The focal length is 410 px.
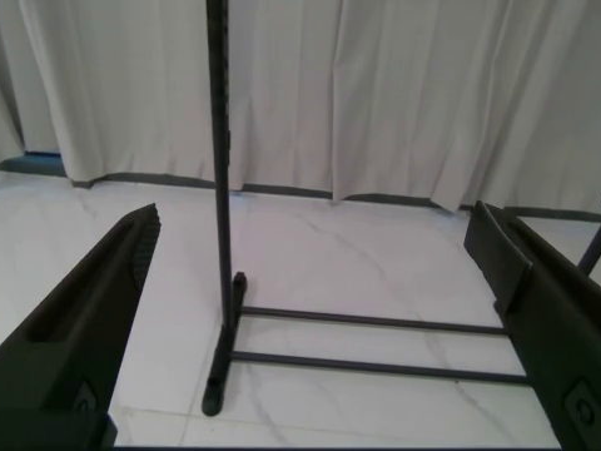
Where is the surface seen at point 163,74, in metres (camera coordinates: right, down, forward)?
(-0.468, -0.515, 1.368)

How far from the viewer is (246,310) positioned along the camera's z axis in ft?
3.407

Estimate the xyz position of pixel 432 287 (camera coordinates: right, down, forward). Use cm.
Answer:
(38.0, 18.0, 119.1)

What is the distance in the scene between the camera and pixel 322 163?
4.945ft

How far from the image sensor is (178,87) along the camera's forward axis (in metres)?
1.383

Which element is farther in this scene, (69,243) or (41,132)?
(41,132)

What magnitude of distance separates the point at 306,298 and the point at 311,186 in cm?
55.5

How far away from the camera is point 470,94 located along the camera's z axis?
4.467ft

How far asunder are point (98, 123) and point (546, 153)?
5.225ft

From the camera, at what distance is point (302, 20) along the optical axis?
127.5cm

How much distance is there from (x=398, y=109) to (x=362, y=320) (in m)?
0.769

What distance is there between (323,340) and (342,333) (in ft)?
0.172

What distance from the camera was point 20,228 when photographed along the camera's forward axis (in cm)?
125.5

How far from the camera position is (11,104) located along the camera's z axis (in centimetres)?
143.3

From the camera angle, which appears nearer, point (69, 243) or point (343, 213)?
point (69, 243)

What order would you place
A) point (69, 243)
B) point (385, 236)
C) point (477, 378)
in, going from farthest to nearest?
point (385, 236) > point (69, 243) > point (477, 378)

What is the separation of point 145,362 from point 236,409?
236 millimetres

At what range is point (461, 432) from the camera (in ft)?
2.703

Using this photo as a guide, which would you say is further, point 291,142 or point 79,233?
point 291,142

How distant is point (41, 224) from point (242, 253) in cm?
66.8

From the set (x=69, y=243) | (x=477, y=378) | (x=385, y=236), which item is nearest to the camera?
(x=477, y=378)

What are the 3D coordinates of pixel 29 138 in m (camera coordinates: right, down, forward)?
(-1.021, -0.328, 1.475)

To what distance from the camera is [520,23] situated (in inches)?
48.21
